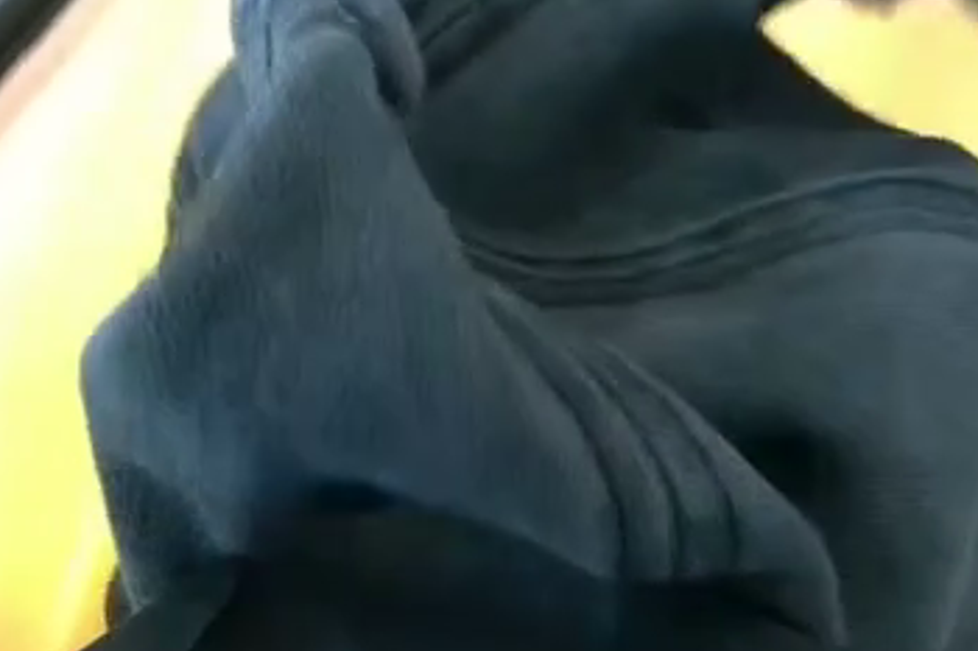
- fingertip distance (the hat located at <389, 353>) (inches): 1.5
